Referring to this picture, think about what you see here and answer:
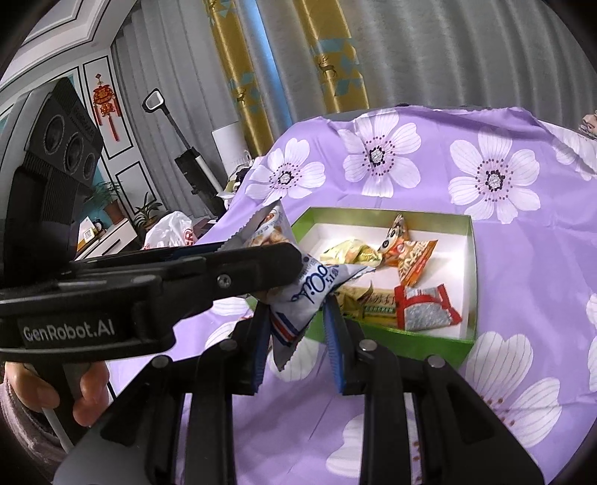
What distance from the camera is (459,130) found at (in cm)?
37.7

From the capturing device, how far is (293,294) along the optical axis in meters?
0.105

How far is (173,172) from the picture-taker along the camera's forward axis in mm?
1756

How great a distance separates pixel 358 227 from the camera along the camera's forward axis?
14.63 inches

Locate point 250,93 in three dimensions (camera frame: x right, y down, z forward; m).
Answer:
(-0.270, -0.823, 1.035)

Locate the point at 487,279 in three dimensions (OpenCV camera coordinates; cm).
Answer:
(26.4, 5.1, 23.8)

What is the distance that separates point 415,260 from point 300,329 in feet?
0.725

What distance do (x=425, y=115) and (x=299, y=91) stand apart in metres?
0.727

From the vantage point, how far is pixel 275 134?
1074mm

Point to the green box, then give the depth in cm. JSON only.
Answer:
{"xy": [471, 238], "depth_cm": 23.5}

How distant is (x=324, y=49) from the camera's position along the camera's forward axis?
700 millimetres

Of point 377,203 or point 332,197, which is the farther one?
point 332,197

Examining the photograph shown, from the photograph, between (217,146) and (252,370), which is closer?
(252,370)

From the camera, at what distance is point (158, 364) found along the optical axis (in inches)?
2.39

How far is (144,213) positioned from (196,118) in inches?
48.52

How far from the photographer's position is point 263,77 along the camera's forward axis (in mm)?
900

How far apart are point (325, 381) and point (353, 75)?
1.066 metres

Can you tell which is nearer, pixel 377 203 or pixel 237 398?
pixel 237 398
